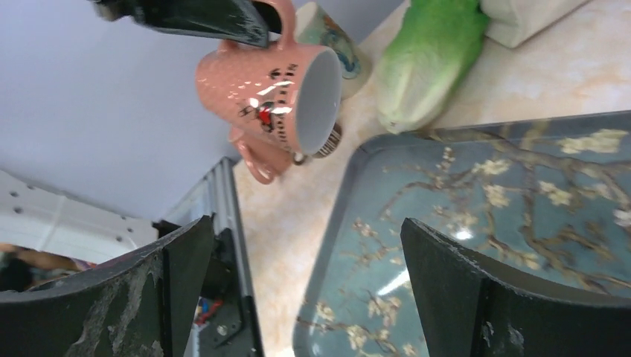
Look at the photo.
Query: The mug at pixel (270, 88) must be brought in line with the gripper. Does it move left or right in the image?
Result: Right.
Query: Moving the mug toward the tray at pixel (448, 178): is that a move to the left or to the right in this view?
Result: Right.
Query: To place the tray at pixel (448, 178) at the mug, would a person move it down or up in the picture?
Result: Up.
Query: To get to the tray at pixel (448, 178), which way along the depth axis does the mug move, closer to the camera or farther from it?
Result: Farther.
